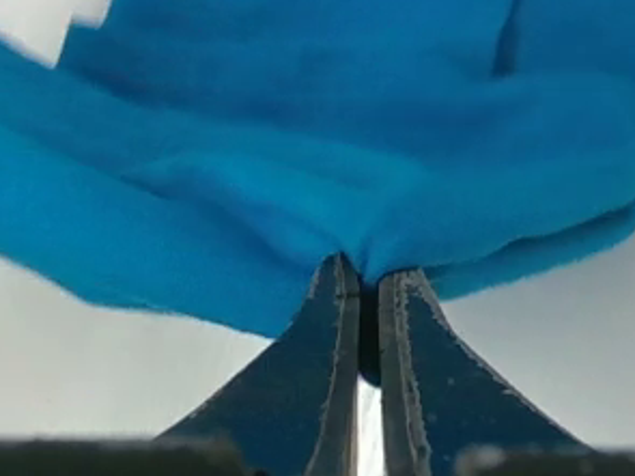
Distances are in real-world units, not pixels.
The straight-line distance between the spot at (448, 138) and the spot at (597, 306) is 7.2 cm.
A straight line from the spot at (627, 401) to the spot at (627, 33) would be 11.9 cm long.
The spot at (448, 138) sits 29.7 cm from the camera.
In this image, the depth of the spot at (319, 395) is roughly 9.0 cm.
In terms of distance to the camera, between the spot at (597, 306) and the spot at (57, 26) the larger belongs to the spot at (57, 26).
